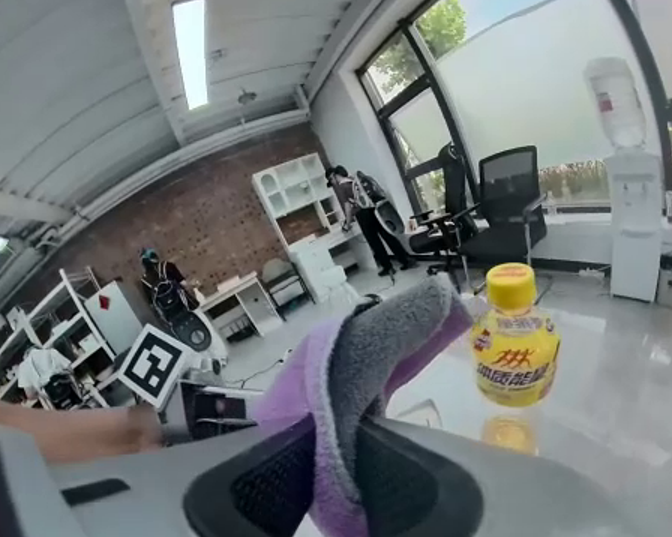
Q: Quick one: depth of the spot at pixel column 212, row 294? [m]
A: 3.030
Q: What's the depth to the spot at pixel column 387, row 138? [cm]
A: 282.0
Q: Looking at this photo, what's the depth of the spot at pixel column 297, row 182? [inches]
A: 129.3
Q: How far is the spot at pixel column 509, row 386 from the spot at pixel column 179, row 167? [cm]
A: 387.7
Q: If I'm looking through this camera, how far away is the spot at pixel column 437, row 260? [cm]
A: 262.1
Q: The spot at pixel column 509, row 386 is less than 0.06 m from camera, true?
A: No
